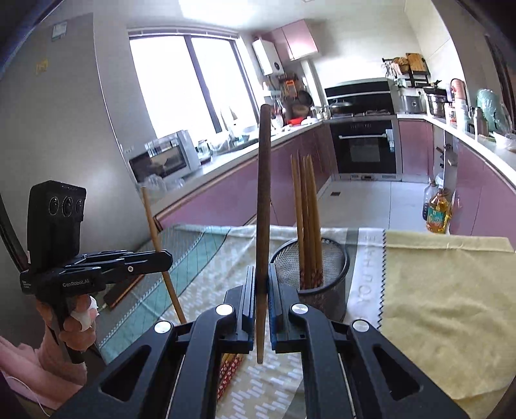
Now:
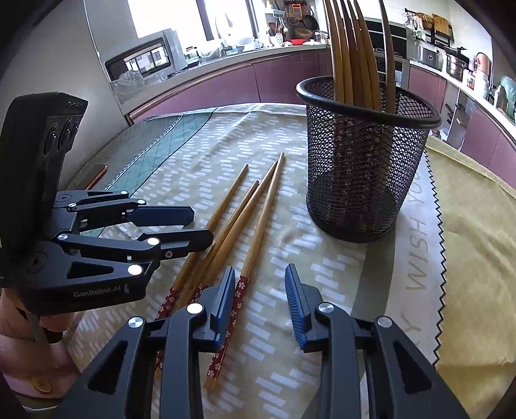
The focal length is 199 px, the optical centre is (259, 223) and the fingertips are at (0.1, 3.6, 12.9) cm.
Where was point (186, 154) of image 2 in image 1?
[210, 274]
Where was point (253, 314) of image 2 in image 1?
[254, 375]
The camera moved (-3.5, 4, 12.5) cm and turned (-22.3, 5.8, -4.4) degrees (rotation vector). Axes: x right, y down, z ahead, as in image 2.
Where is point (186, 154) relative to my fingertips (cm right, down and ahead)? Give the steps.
In image 1: (210, 274)
Lens distortion: too large to triangulate
Estimated depth ≈ 25.5 cm
Right of the camera ≈ -10.3 cm
Down from the camera ≈ -9.7 cm
From the fingertips = (right, down, depth) − fingertips = (-10.3, -9.7, 25.5) − (0.1, 3.6, 12.9) = (-10.4, -13.3, 12.6) cm
Between the fingers? no
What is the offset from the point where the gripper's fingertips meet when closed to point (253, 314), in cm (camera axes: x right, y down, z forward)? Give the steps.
In image 1: (254, 375)
Lens distortion: too large to triangulate
Estimated depth ≈ 11.7 cm
Right of the camera ≈ -0.4 cm
Down from the camera ≈ 5.8 cm
From the fingertips = (right, down, depth) − fingertips = (-0.4, 5.8, 11.7) − (0.1, 3.6, 12.9) = (-0.5, 2.2, -1.2) cm
Between the fingers? no
